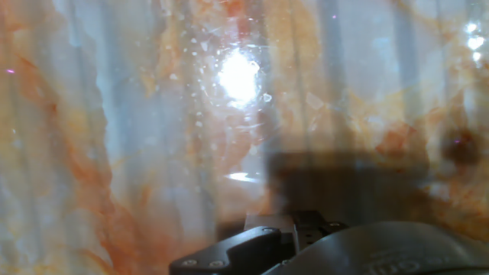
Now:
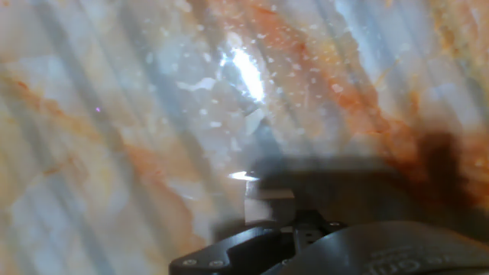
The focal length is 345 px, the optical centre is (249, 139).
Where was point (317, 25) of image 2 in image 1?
[73, 92]
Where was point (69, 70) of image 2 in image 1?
out of view
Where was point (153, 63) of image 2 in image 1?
out of view
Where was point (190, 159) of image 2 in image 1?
out of view
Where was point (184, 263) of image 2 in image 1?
on the gripper
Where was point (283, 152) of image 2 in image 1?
[7, 201]
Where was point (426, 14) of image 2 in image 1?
[180, 116]
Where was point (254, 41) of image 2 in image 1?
[10, 87]
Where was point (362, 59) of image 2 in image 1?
[107, 139]
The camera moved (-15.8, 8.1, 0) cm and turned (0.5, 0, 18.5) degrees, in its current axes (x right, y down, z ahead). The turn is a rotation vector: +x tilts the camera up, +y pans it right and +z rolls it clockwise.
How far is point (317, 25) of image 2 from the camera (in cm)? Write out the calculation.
Same point in image 1: (73, 92)
Lens distortion: small
Corrected for the turn = (73, 92) rotated by (-0.5, 0, -18.5) degrees = (68, 153)
Parallax in x = 68 - 317 = -249 px
Pixels from centre = 68 - 249 = -181 px
Depth = (focal length * move right - pixels from centre * move ahead) / parallax = (345 * (-15.8) - (-181) * 0) / (-249) = (-5451 - 0) / (-249) = -5451 / (-249) = 21.9 cm
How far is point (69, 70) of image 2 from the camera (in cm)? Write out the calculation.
Same point in image 1: out of view, so can't triangulate
Estimated depth ≈ 22.2 cm
